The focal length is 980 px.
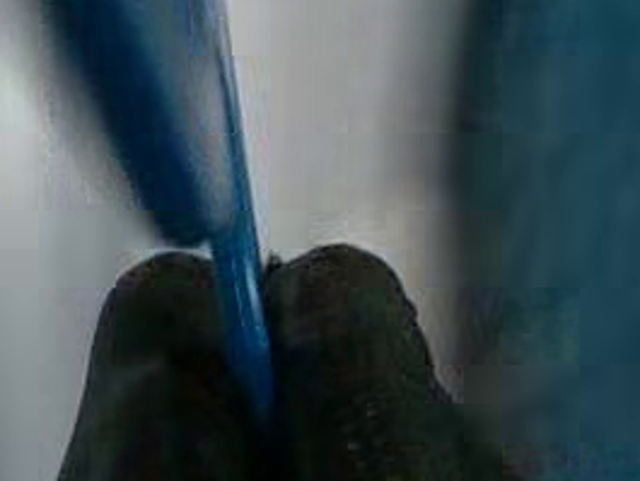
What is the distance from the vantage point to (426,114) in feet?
0.700

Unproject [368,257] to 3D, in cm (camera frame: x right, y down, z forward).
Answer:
(0.4, 0.2, 9.0)

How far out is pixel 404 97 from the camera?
213 millimetres

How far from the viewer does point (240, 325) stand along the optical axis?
0.075 meters

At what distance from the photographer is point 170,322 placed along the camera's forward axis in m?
0.076

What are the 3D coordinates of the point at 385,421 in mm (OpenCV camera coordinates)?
(4, 12, 67)

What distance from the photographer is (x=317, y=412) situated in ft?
0.225

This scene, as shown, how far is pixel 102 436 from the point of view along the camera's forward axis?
2.63 inches

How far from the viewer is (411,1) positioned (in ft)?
0.745

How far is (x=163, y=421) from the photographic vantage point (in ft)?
0.217

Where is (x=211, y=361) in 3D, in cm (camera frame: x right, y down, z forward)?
(-0.8, 0.9, 7.4)

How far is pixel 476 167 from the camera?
0.210 metres
